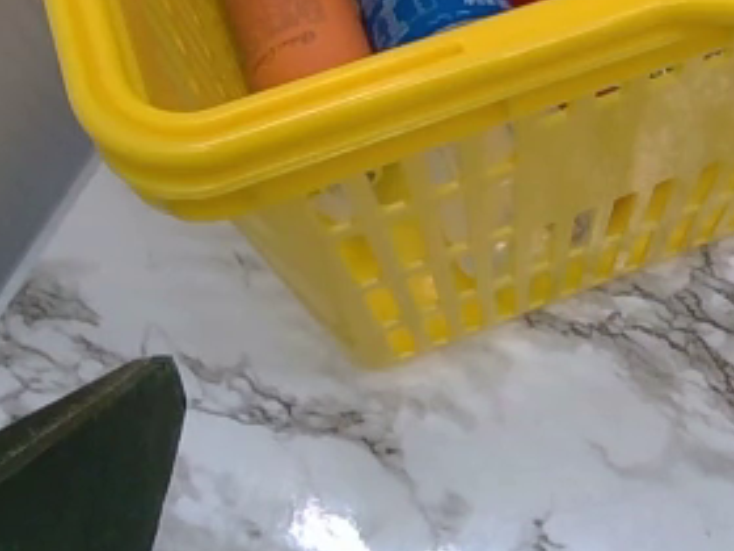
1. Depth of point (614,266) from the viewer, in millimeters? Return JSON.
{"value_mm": 414}
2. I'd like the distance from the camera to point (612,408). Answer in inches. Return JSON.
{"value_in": 16.3}
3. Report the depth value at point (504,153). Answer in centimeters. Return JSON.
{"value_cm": 26.3}
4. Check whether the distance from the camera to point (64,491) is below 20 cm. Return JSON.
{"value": true}
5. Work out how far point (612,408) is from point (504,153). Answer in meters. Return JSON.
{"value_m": 0.187}
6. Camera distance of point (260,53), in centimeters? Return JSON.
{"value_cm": 44.4}
